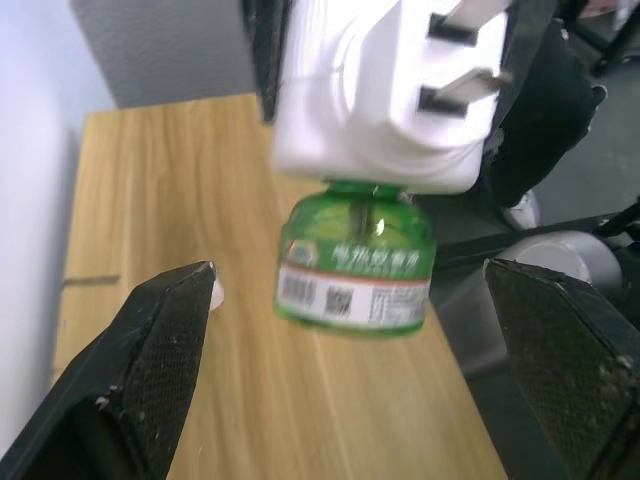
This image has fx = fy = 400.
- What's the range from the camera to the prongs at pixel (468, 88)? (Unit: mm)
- 70 mm.
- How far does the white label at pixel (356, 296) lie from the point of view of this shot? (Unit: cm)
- 9.0 cm.
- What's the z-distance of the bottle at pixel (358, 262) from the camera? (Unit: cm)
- 9.0 cm.
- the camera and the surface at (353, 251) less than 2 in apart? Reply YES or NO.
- NO.
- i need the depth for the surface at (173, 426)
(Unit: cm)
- 7.1 cm.
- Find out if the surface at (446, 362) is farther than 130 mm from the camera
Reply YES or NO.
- YES.
